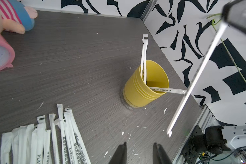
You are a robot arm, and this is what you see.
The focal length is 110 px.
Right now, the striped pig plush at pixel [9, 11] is 0.440m from the gripper tips.
